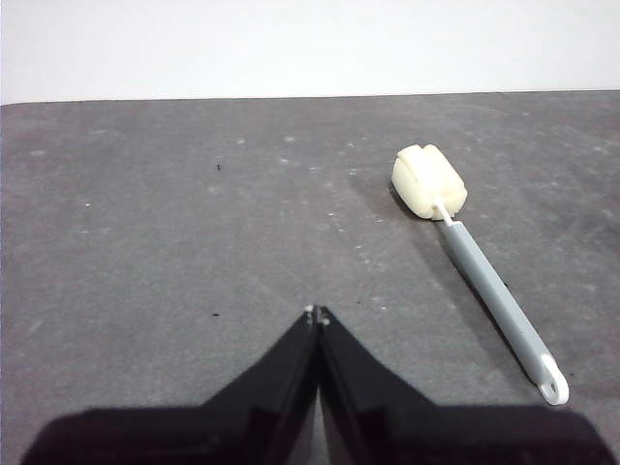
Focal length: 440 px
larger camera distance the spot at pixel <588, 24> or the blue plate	not in view
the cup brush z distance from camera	32.6cm
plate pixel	not in the image
